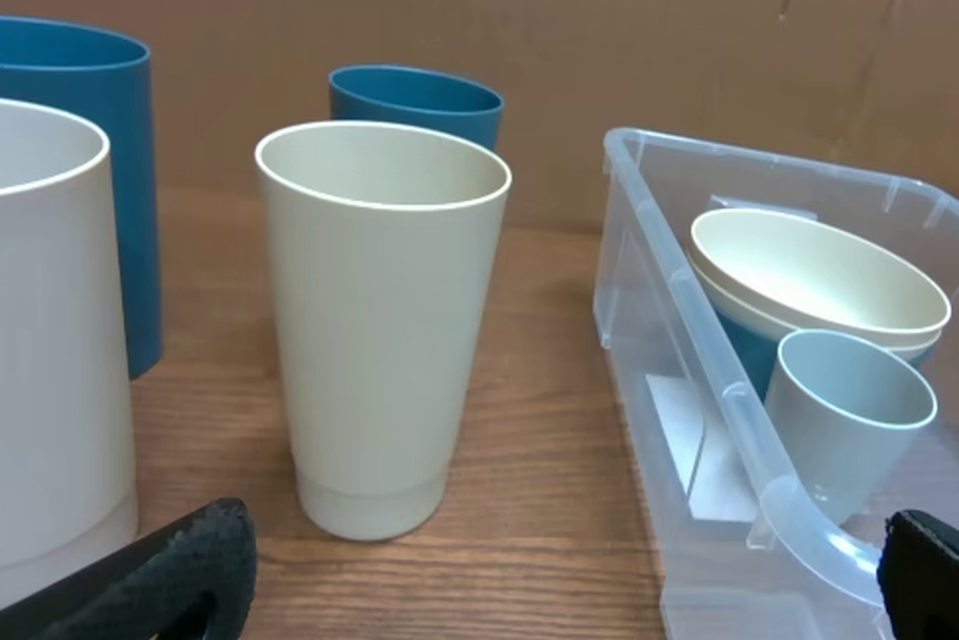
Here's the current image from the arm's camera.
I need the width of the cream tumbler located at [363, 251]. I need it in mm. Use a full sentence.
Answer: The estimated width of the cream tumbler located at [363, 251] is 74 mm.
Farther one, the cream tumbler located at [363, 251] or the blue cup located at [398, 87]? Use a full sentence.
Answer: Of the cream tumbler located at [363, 251] and the blue cup located at [398, 87], the one farther from the camera is the blue cup.
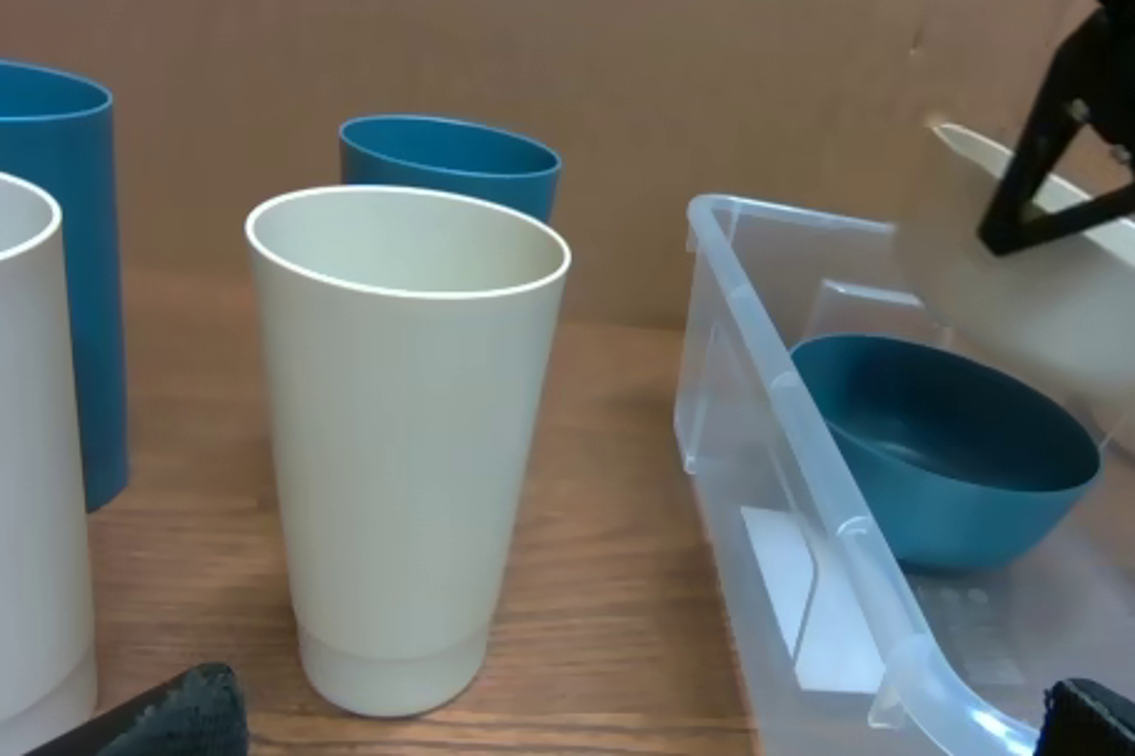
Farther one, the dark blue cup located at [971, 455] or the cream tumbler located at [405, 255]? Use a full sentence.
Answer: Of the dark blue cup located at [971, 455] and the cream tumbler located at [405, 255], the one farther from the camera is the dark blue cup.
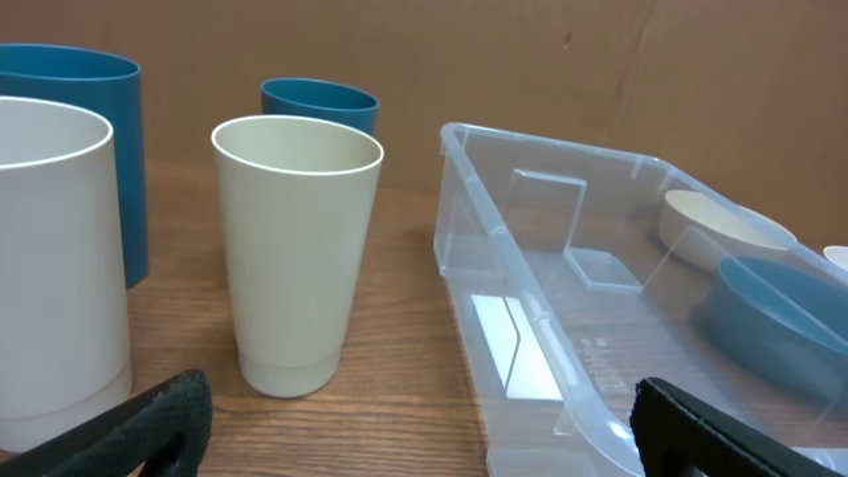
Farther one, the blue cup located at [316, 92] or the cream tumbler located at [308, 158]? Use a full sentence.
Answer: Of the blue cup located at [316, 92] and the cream tumbler located at [308, 158], the one farther from the camera is the blue cup.
